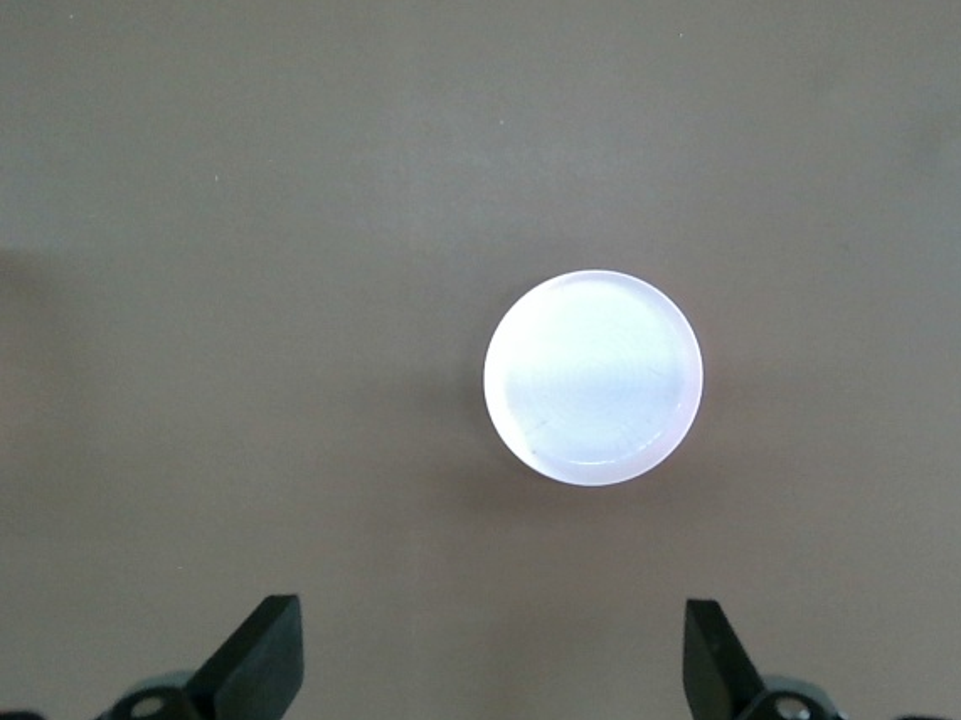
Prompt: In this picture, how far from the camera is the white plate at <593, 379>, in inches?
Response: 22.3 inches

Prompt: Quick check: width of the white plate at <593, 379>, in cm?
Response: 18.4 centimetres

